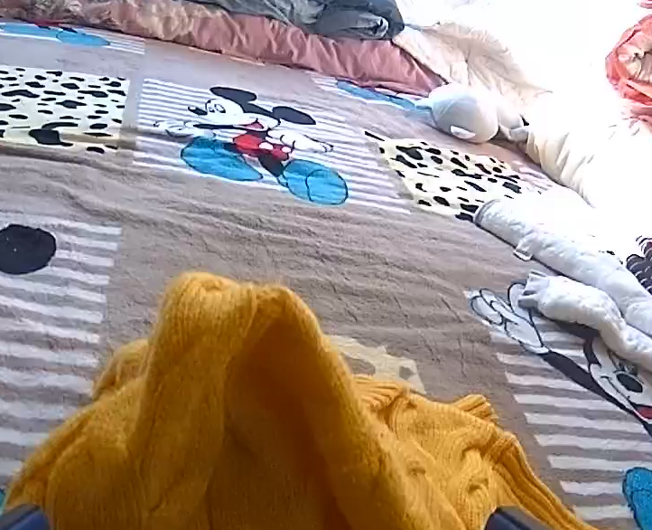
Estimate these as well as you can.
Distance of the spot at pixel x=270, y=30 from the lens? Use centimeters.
122.3 centimeters
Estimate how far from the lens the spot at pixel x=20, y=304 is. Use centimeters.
39.8 centimeters
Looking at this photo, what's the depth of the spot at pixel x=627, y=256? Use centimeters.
73.8 centimeters
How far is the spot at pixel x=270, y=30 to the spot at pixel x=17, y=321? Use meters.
0.973 meters
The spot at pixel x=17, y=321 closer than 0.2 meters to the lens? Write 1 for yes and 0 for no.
0
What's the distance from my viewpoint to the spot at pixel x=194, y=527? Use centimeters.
20.7 centimeters
